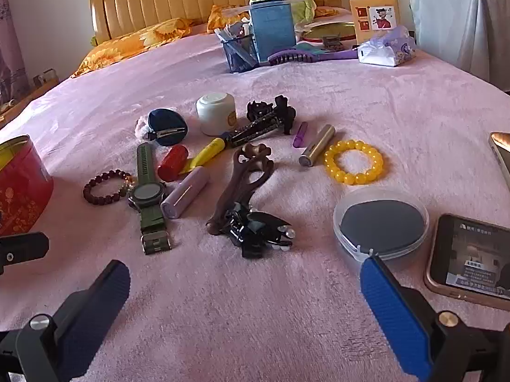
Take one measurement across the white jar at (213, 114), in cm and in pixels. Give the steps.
Physical span ≈ 5.7 cm
Edge pixels: (198, 117), (235, 111)
Apparent span = √((235 − 198)² + (117 − 111)²) = 37 px
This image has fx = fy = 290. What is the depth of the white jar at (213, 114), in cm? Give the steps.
Depth = focal length × physical span ÷ apparent span = 290 × 5.7 ÷ 37 = 44.7 cm
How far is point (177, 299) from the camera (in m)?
0.19
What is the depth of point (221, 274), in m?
0.20
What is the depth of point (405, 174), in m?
0.26
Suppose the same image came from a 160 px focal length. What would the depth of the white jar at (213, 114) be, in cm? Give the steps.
Depth = focal length × physical span ÷ apparent span = 160 × 5.7 ÷ 37 = 24.6 cm
